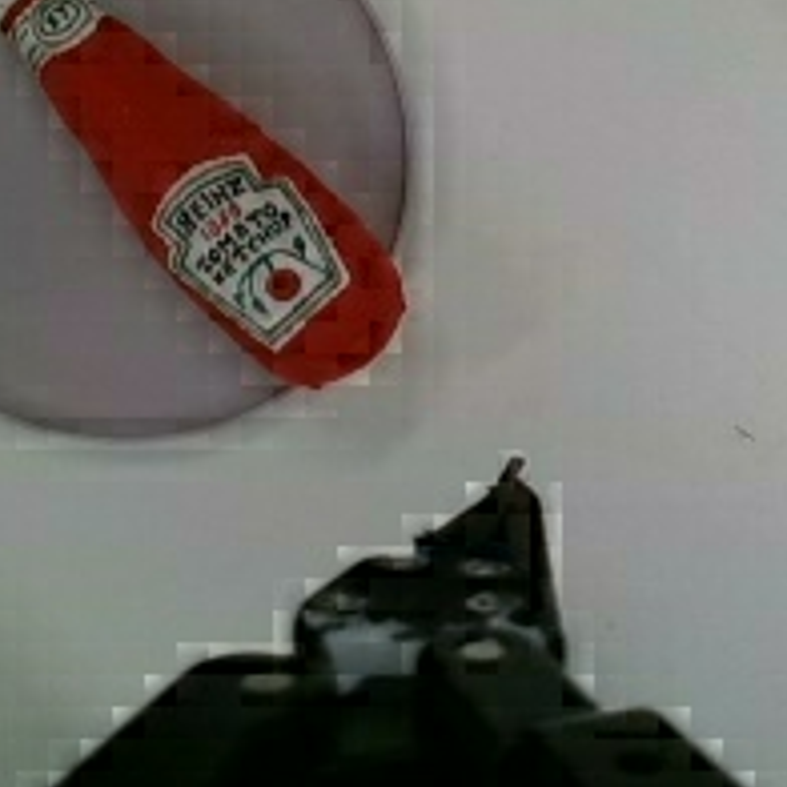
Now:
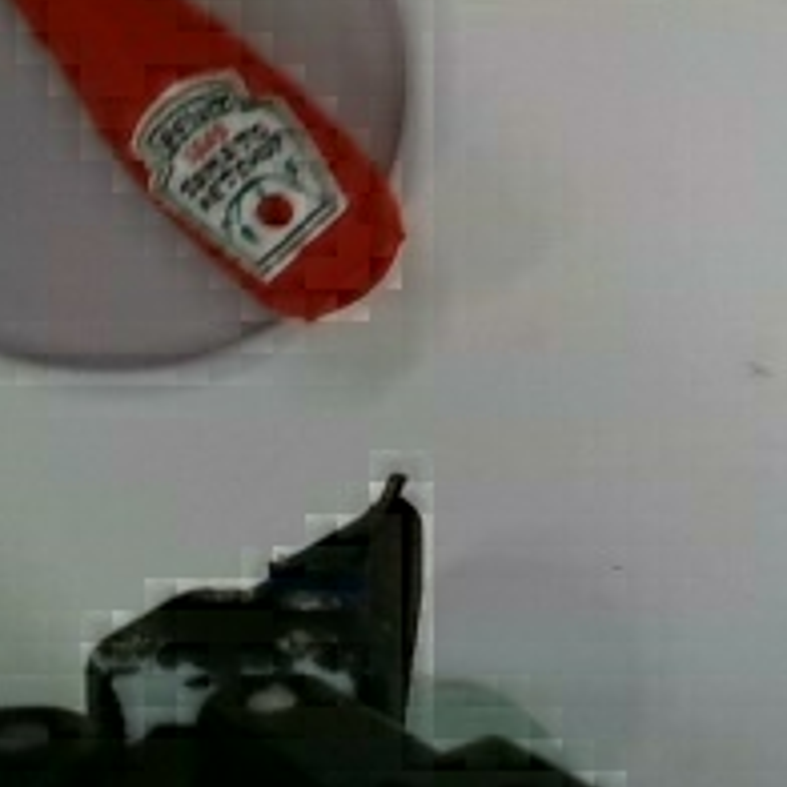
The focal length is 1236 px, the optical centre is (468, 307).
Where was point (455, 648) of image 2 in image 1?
hidden
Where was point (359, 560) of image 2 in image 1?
on the gripper
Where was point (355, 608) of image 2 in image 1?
on the gripper
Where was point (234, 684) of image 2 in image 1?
on the gripper
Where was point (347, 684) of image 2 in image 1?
on the gripper
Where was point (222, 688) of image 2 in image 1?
on the gripper
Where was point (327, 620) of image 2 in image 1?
on the gripper
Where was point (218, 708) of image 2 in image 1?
on the gripper
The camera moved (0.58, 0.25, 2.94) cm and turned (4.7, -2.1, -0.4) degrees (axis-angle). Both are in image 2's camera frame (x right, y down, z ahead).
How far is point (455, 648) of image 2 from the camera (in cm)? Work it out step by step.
Match in image 1: hidden, so can't triangulate
Estimated depth ≈ 46.0 cm
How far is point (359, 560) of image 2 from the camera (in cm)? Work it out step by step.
Match in image 1: it moves with the camera, so can't triangulate
Estimated depth ≈ 13.2 cm
